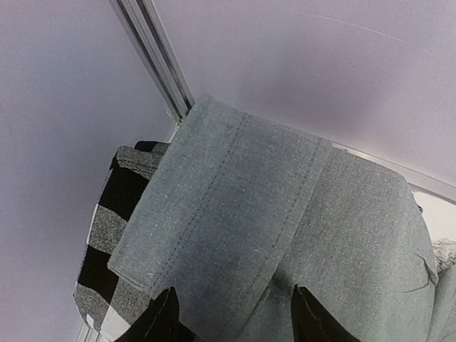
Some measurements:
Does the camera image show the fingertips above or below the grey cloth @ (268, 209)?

Below

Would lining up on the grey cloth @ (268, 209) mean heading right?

Yes

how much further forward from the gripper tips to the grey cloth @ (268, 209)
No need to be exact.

4 cm

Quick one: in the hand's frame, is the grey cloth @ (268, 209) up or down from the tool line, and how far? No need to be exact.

2 cm up

